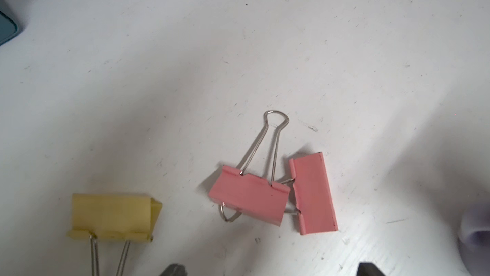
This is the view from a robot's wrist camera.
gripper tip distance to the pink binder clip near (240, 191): 0.069 metres
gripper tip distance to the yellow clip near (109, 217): 0.118 metres
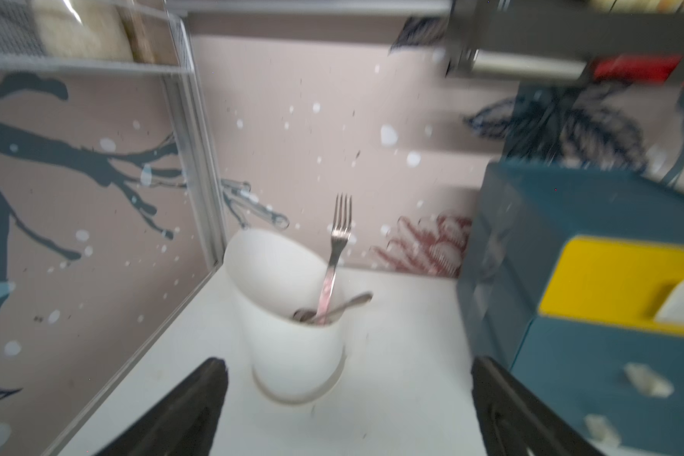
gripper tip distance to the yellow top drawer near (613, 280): 0.225 metres
